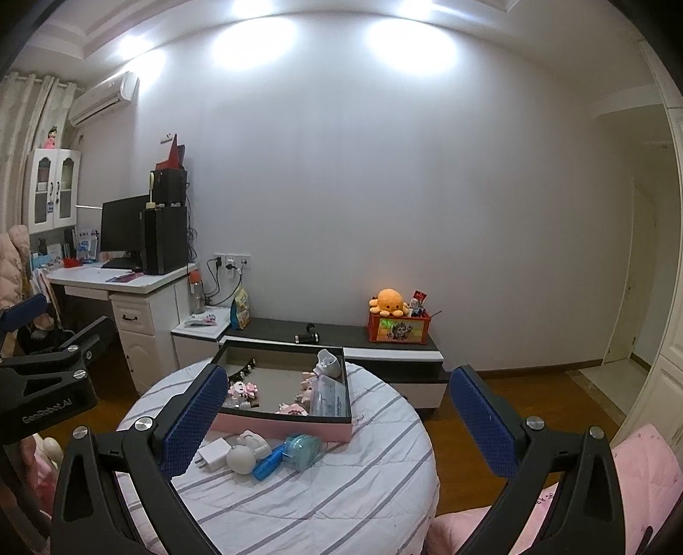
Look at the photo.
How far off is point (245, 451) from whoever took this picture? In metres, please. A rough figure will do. 0.30 metres
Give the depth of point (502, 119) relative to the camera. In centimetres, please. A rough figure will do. 131 centimetres
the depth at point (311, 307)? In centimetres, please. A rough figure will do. 159 centimetres
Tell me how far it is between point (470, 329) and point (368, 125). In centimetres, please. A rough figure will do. 144 centimetres
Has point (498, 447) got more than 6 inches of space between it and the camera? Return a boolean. False
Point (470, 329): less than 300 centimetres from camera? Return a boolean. True
